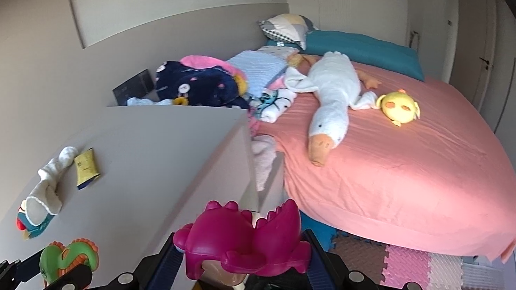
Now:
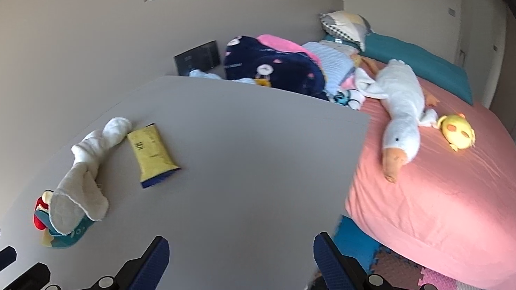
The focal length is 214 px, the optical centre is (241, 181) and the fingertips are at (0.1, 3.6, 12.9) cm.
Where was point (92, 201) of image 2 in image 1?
[52, 204]
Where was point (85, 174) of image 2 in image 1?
[47, 188]
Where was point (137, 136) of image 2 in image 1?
[79, 158]
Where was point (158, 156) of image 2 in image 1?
[88, 169]
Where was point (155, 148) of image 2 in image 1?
[87, 164]
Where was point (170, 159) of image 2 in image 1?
[95, 169]
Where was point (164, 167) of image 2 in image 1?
[90, 175]
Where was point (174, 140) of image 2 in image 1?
[103, 157]
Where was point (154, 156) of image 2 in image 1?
[86, 169]
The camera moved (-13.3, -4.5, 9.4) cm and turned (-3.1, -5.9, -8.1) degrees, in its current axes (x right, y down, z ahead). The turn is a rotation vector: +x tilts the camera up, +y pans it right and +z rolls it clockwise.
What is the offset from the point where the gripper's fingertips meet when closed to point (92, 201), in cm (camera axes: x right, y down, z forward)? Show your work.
In image 1: (52, 204)
Lens distortion: too large to triangulate
Depth by eye ~ 20.0 cm
Right of the camera ~ -17.0 cm
Down from the camera ~ 2.3 cm
From the fingertips = (right, down, depth) - fingertips = (-17.0, 2.3, 20.0) - (0.1, 3.6, 12.9) = (-17.1, -1.3, 7.1) cm
Between the fingers? no
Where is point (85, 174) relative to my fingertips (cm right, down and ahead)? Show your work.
In image 1: (47, 188)
Lens distortion: too large to triangulate
Depth by eye ~ 21.6 cm
Right of the camera ~ -19.6 cm
Down from the camera ~ -0.9 cm
From the fingertips = (right, down, depth) - fingertips = (-19.6, -0.9, 21.6) - (0.1, 3.6, 12.9) = (-19.7, -4.5, 8.7) cm
Between the fingers? no
